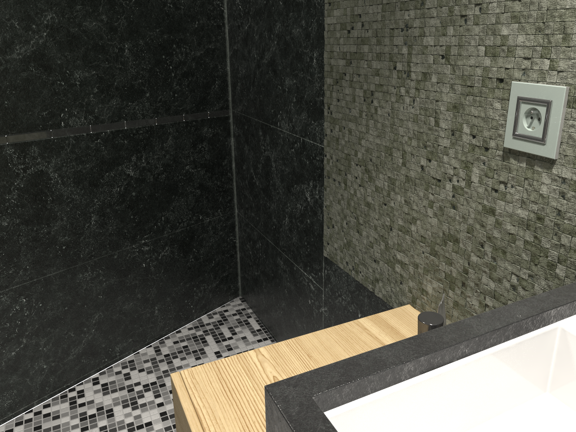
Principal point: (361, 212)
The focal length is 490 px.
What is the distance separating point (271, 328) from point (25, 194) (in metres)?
1.22

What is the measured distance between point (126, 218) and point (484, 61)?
1736 millimetres

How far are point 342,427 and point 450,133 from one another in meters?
0.75

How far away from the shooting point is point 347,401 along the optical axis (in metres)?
0.56

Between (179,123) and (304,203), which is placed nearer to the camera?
(304,203)

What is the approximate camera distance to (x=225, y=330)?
253 cm

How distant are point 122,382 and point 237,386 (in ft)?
4.57

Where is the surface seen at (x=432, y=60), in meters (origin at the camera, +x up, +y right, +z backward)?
(0.36, 0.17, -1.15)

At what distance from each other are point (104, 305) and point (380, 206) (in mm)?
1427

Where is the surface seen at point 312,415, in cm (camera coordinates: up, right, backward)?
(-21, -5, -50)

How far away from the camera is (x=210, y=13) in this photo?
90.7 inches

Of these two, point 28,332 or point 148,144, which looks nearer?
point 28,332

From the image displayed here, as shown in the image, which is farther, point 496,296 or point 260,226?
point 260,226

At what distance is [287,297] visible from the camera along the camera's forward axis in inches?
87.2

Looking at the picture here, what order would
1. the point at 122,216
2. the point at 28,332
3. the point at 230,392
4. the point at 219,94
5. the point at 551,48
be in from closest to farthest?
the point at 551,48 < the point at 230,392 < the point at 28,332 < the point at 122,216 < the point at 219,94

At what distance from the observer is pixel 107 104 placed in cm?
197

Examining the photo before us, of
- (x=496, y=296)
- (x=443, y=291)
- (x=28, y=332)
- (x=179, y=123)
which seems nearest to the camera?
(x=496, y=296)

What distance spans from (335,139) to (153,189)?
107cm

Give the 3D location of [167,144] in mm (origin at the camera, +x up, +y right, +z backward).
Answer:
(309, -886, -2248)

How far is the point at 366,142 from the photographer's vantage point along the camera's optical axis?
4.77 ft

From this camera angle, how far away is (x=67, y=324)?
2.01 metres

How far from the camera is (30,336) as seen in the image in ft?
6.20

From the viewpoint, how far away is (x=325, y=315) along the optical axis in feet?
6.18
